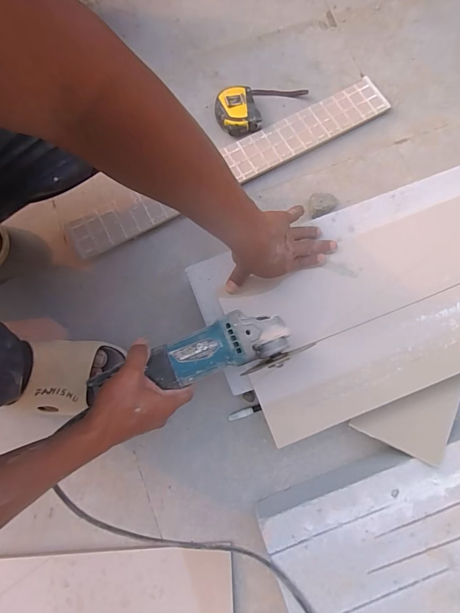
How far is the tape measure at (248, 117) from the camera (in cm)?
63.7
